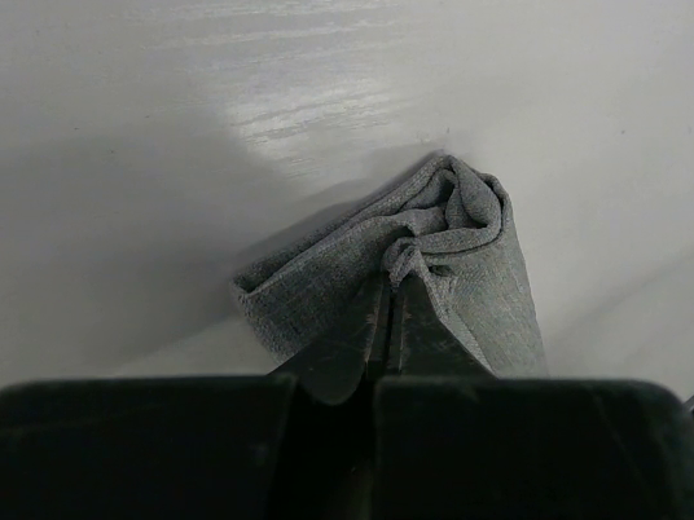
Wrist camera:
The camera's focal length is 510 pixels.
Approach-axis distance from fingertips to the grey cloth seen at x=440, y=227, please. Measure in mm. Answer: approximately 15 millimeters
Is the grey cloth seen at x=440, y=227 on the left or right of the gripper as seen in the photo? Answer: right
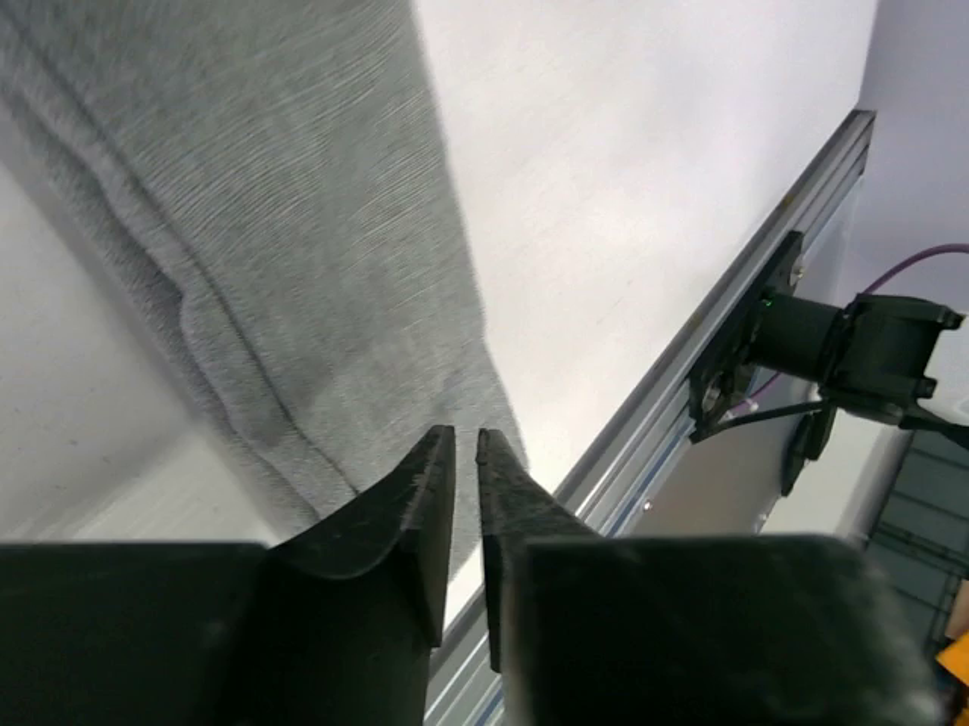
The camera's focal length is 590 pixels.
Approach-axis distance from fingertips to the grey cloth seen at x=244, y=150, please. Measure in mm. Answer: approximately 30 millimeters
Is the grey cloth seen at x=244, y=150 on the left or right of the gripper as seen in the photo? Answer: left
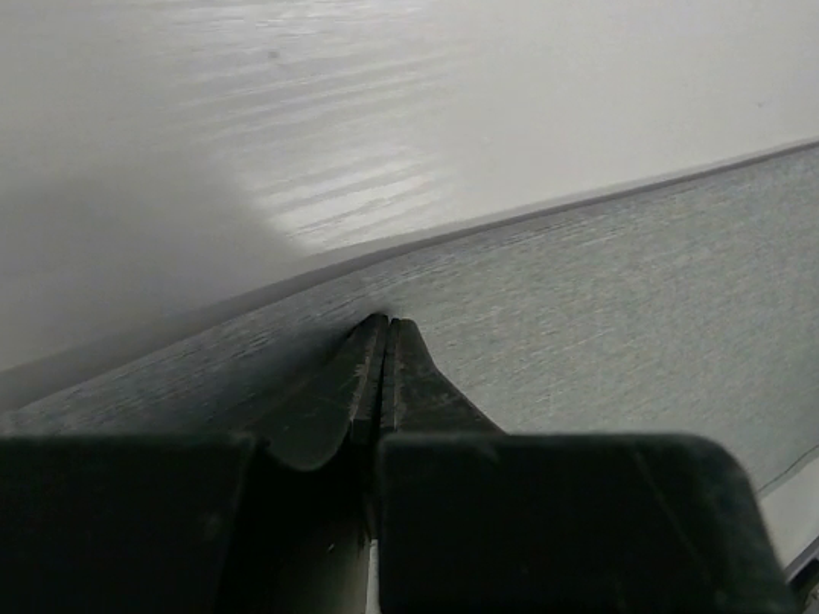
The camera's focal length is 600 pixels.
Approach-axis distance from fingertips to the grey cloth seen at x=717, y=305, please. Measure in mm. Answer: approximately 63 millimeters
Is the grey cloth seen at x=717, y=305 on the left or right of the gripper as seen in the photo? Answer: right
